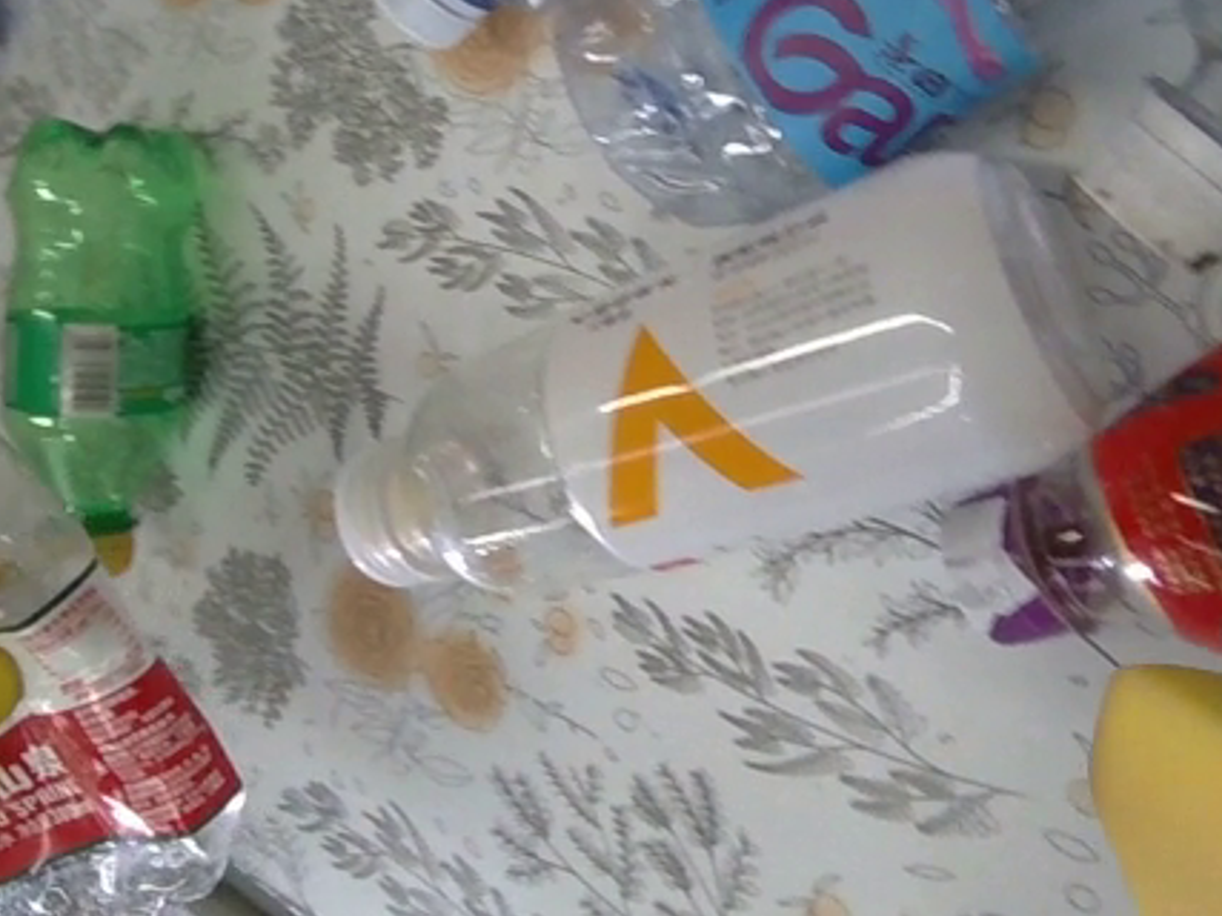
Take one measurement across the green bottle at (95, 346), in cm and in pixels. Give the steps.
True size ~ 6.0 cm
Edge pixels: (6, 341), (186, 352)
Apparent size = sqrt((186 - 6)**2 + (352 - 341)**2) = 180 px
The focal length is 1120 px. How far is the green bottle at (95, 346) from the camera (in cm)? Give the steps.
Depth = focal length * true size / apparent size = 1120 * 6.0 / 180 = 37.3 cm
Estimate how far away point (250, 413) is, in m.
0.397
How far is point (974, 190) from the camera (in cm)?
20.4
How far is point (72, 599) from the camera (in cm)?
24.8
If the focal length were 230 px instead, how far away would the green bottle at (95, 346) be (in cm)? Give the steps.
Depth = focal length * true size / apparent size = 230 * 6.0 / 180 = 7.7 cm
